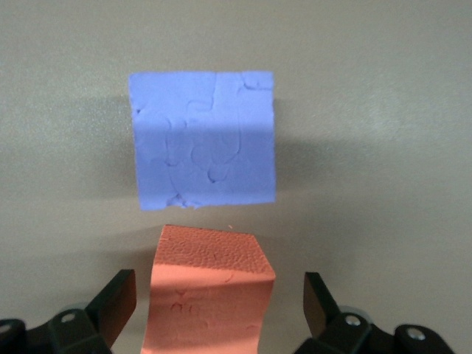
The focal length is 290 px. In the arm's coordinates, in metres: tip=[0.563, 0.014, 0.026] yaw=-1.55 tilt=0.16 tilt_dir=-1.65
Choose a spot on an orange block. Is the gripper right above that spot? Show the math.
Orange block: at (211, 295)
Going straight down, the gripper lands at: (220, 288)
Error right in the picture ≈ -0.007 m
Error up in the picture ≈ 0.011 m (measured parallel to the ground, though from here the point appears below the landing spot)
Picture right, in the arm's axes = (cos(yaw), sin(yaw)) = (cos(-1.55), sin(-1.55)) = (0.021, -1.000)
Picture up, in the arm's axes = (-sin(yaw), cos(yaw)) = (1.000, 0.021)
Move = error right × picture right + error up × picture up = -0.007 × (0.021, -1.000) + 0.011 × (1.000, 0.021) = (0.011, 0.007) m
Target = tip + move = (0.563, 0.014) + (0.011, 0.007) = (0.574, 0.021) m
Length of the move = √(0.011² + 0.007²) = 0.013 m
Lined up (within 0.02 m)? 0.013 < 0.02, so yes
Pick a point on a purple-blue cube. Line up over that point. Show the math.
Purple-blue cube: at (203, 141)
Going straight down, the gripper lands at: (220, 288)
Error right in the picture ≈ -0.008 m
Error up in the picture ≈ 0.083 m
Picture right, in the arm's axes = (cos(yaw), sin(yaw)) = (cos(-1.55), sin(-1.55)) = (0.021, -1.000)
Picture up, in the arm's axes = (-sin(yaw), cos(yaw)) = (1.000, 0.021)
Move = error right × picture right + error up × picture up = -0.008 × (0.021, -1.000) + 0.083 × (1.000, 0.021) = (0.083, 0.010) m
Target = tip + move = (0.563, 0.014) + (0.083, 0.010) = (0.646, 0.024) m
Length of the move = √(0.083² + 0.010²) = 0.084 m
Lined up to begin with (within 0.02 m)? 0.084 ≥ 0.02, so no
